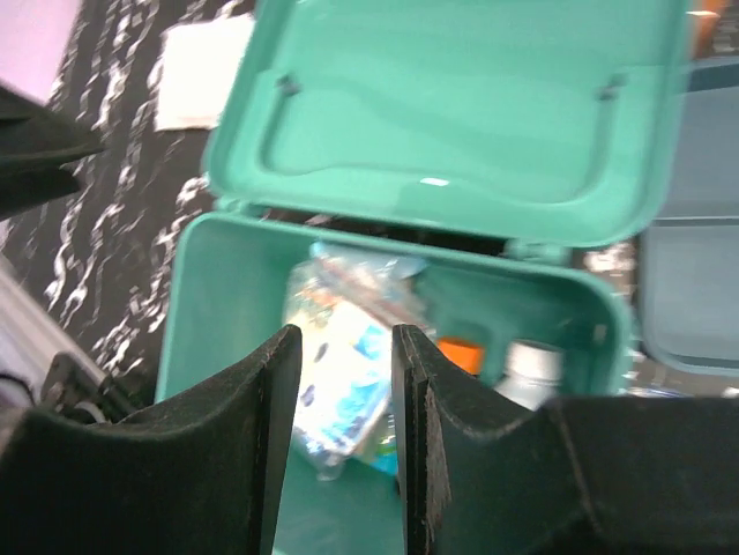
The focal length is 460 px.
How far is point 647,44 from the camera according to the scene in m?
0.188

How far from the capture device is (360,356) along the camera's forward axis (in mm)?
272

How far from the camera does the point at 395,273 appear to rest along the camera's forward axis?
281 mm

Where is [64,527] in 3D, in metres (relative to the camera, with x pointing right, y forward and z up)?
(-0.027, 0.039, -0.021)

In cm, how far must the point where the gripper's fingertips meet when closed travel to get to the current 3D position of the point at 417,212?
7.6

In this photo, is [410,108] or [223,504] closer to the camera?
[223,504]

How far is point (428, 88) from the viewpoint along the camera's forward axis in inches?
9.08

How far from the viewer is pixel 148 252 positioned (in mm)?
431

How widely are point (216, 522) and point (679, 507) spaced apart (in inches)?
2.45

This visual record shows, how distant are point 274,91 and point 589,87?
16.6 cm

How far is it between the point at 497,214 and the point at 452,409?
130 millimetres

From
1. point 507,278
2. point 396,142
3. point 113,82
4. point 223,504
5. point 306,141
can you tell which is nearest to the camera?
point 223,504

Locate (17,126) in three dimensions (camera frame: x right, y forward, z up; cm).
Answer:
(-17.0, 21.6, 7.5)

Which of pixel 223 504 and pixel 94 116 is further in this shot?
pixel 94 116

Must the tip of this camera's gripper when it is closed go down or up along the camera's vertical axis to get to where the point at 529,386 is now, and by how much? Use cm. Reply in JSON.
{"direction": "down", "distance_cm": 4.0}

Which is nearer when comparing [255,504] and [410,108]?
[255,504]

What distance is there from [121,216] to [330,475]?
1.092 feet

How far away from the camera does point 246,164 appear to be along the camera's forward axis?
25.0 centimetres

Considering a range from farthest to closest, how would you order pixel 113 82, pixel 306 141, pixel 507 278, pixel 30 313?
pixel 30 313
pixel 113 82
pixel 507 278
pixel 306 141

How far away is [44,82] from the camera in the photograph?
50.3 centimetres

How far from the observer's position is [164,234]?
421 mm

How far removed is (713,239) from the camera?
243mm

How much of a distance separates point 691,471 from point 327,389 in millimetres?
258

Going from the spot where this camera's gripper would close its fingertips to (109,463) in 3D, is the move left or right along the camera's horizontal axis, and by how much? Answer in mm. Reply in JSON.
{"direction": "left", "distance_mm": 18}

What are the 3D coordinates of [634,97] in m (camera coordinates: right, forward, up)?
(0.106, 0.181, 0.074)

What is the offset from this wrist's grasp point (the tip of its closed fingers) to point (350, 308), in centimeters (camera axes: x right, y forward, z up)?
(-0.4, 12.7, 0.1)

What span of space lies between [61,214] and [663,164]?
1.814ft
